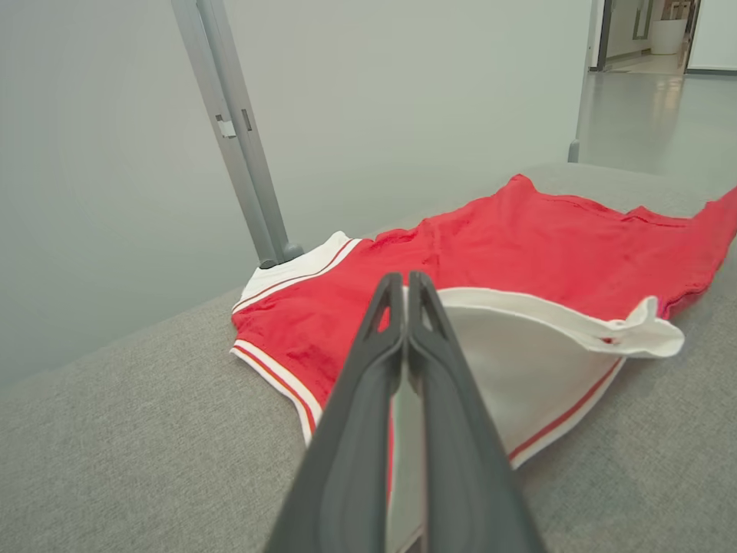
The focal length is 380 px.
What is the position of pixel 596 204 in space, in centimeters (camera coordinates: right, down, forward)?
(27.4, -8.6, 42.8)

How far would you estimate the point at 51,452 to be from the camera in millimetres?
261

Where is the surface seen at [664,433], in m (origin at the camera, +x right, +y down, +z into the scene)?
(0.174, 0.093, 0.208)

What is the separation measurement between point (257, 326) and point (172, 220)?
396 mm

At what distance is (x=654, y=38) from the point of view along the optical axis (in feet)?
11.767

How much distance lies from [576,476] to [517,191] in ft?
1.213

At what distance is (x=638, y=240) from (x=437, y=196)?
0.592 metres

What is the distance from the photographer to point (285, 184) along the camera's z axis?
70.9cm

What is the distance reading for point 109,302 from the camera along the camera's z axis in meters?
0.614

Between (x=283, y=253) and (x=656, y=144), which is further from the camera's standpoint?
(x=656, y=144)

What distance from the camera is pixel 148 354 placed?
13.35 inches

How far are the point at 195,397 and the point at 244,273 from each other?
18.06 inches

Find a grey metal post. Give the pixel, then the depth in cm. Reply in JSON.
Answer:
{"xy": [231, 130], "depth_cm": 61.9}

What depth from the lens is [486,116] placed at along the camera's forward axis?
2.940 feet

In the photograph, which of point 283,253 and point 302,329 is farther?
point 283,253

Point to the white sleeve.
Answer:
(523, 361)

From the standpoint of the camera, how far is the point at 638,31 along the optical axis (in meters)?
3.634

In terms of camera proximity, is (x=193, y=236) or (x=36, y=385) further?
(x=193, y=236)

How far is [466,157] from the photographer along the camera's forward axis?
0.913m
